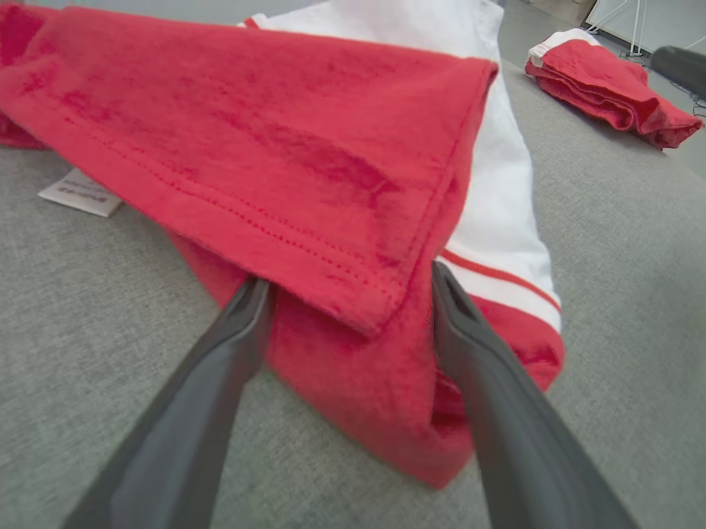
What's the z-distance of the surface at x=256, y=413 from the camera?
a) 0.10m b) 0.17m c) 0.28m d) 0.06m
a) 0.10m

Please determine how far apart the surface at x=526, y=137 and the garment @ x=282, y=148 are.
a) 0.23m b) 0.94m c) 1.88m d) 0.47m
a) 0.23m

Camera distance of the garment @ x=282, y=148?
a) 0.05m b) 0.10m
b) 0.10m

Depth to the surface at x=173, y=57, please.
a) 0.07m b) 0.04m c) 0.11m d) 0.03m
c) 0.11m

